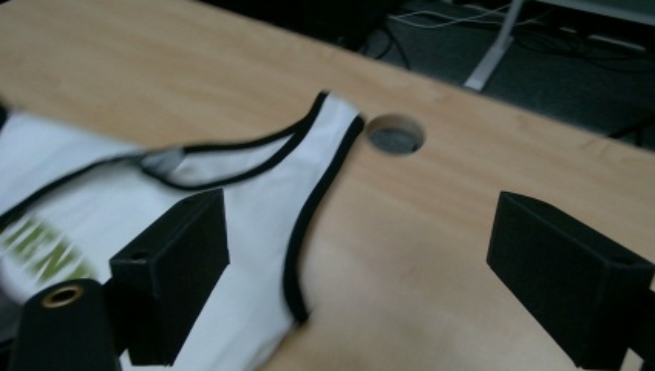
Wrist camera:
depth check: pixel x=200, y=249 beyond pixel x=254, y=74? Return a boolean.
False
What's the z-distance of pixel x=481, y=139 from the camera in inches? No need to be exact. Digits only.
11
does pixel x=322, y=91 sit closer to the lens than pixel x=623, y=285 does
Return a boolean.
False
How far off is pixel x=200, y=249 from pixel x=623, y=285 in inches? No need to be exact. Digits only.
3
how far pixel x=254, y=74 from pixel x=322, y=91
Report lengths in inches. No need to be exact. Digits only.
3
Work out how far pixel x=39, y=175 is from the camera's viewpoint. Report lengths in inches. No need to be exact. Digits only.
10
How much distance separates the camera from pixel x=81, y=322 in inches? No need to be exact. Digits only.
2
What's the as-the-crow-flies distance from pixel x=81, y=322 to pixel x=39, y=175 in inches? No need to be exact. Digits only.
11
